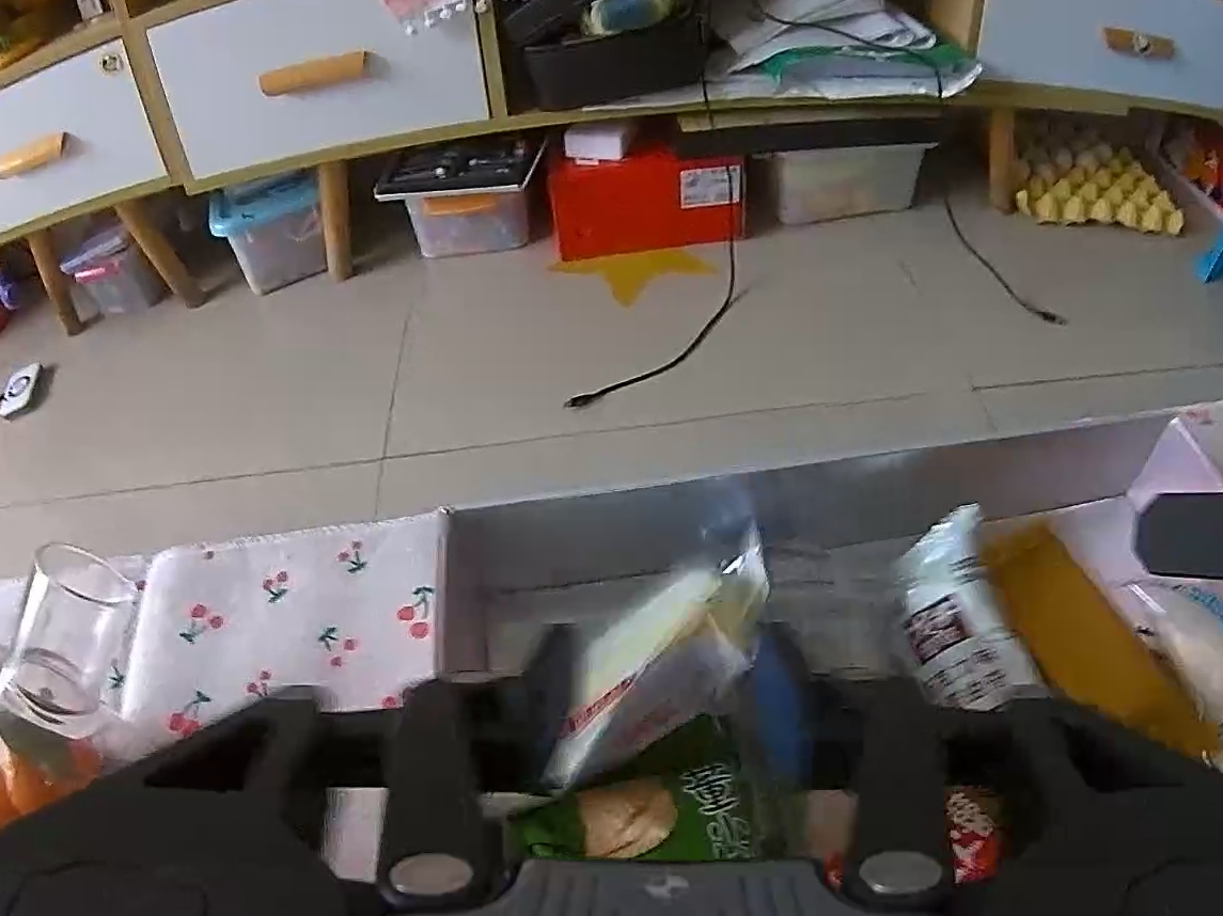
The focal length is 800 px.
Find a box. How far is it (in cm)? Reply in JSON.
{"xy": [649, 201], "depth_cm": 87.8}
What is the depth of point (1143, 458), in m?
0.254
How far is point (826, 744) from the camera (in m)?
0.094
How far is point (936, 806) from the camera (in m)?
0.069
